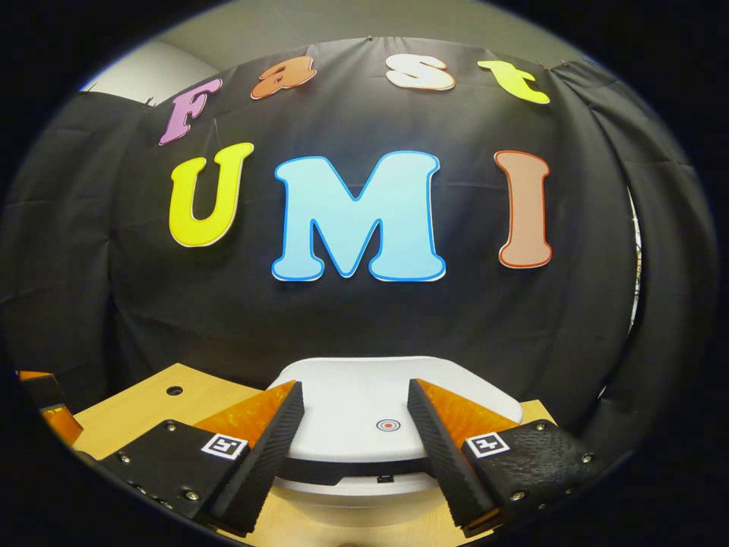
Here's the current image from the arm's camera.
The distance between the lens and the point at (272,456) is 6.7cm.
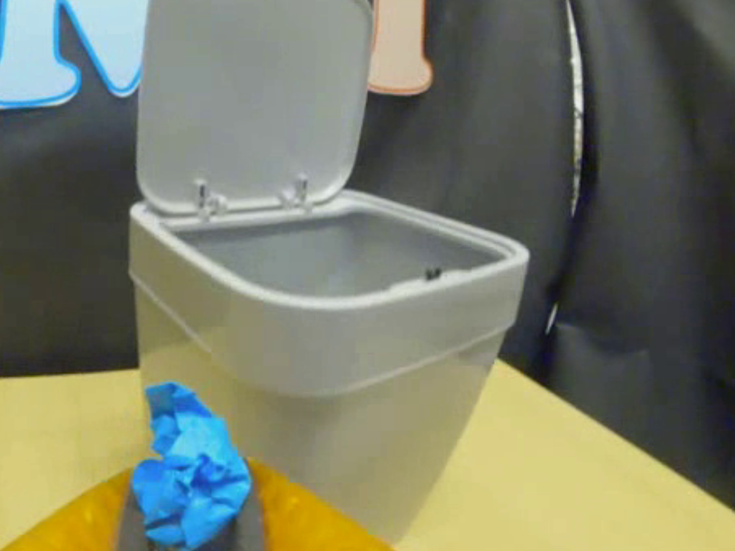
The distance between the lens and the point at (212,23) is 33.4cm.
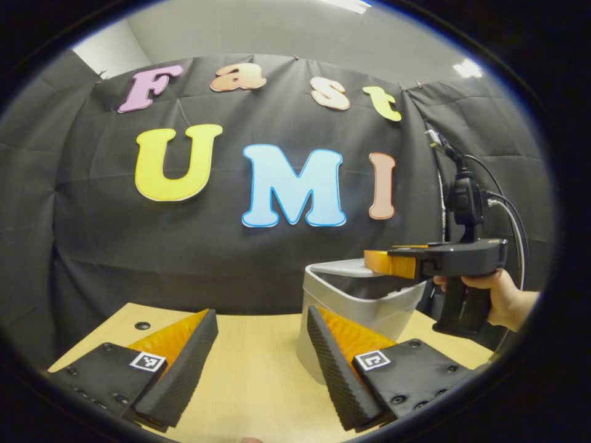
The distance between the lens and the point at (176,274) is 60.7cm.
